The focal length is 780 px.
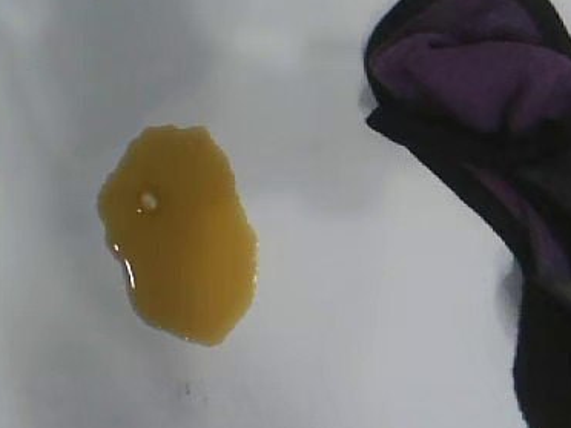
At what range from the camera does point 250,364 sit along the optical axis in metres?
0.289

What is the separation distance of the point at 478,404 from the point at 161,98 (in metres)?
0.150

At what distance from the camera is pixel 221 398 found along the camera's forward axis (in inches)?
11.56

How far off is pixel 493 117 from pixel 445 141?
1.6 cm

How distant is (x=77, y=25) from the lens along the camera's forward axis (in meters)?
0.294

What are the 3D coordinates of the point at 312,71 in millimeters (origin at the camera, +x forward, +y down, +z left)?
(271, -49, -9)

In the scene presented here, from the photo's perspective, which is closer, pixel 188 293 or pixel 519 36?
pixel 519 36

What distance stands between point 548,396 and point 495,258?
15.6 cm

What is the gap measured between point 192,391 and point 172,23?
136 mm

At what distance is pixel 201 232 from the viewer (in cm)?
28.8

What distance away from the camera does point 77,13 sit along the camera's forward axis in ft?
0.963

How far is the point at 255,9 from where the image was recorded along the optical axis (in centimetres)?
27.5

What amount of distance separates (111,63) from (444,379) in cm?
16.3

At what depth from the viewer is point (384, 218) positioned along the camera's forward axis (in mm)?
270

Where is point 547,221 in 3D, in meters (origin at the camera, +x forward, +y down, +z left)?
(0.243, 0.002, -0.077)

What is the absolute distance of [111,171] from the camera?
296mm

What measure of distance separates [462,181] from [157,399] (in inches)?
5.46

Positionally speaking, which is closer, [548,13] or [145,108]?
[548,13]

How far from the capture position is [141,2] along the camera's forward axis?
0.286 metres

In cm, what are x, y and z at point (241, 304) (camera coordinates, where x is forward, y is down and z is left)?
(28.8, 3.3, 1.6)

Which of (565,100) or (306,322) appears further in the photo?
(306,322)
